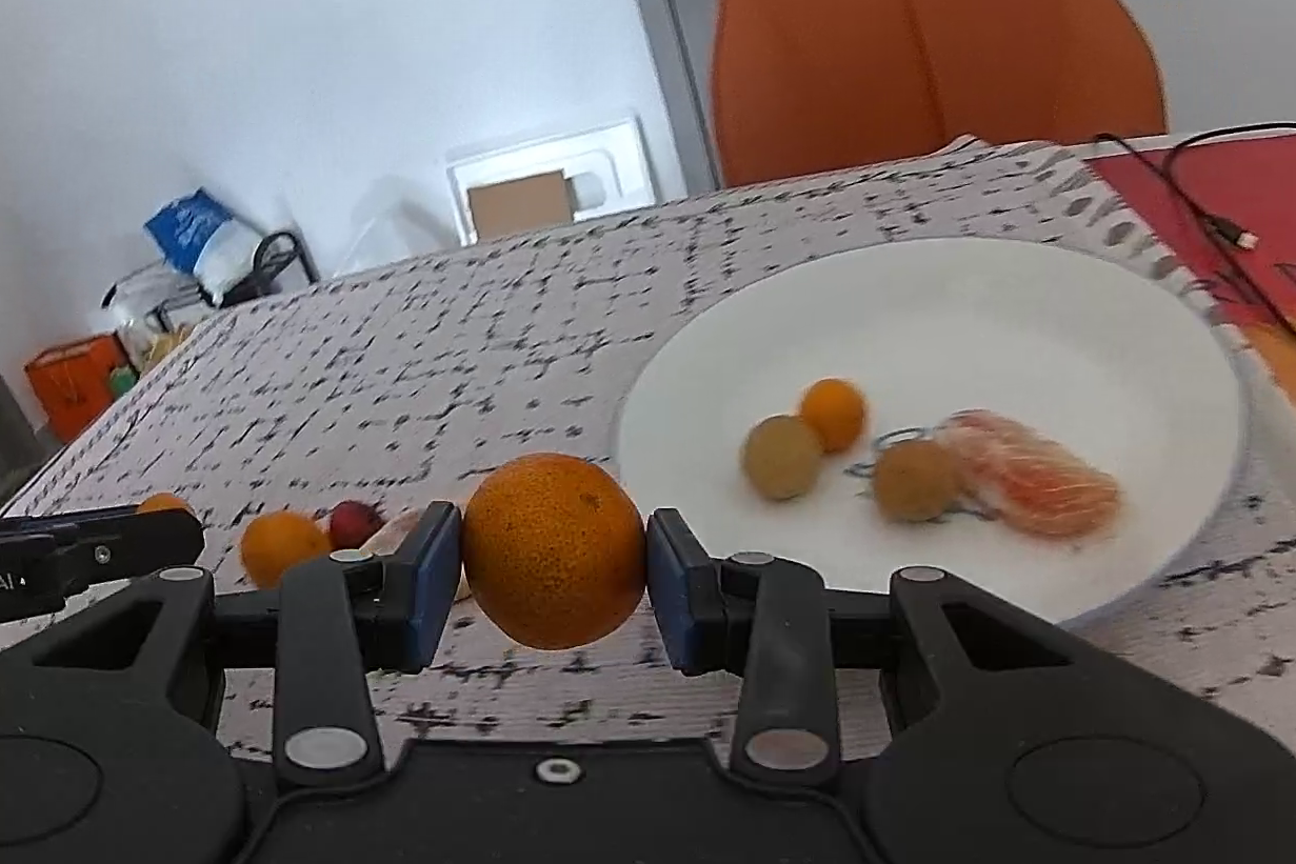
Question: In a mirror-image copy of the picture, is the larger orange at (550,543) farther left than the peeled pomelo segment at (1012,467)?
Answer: no

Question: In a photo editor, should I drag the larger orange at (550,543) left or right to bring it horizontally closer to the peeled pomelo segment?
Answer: right

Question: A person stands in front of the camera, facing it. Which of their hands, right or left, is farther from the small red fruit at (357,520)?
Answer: left

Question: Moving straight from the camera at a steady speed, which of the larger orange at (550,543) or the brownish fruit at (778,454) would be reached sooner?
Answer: the larger orange

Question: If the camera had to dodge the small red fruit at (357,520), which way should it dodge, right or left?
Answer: right

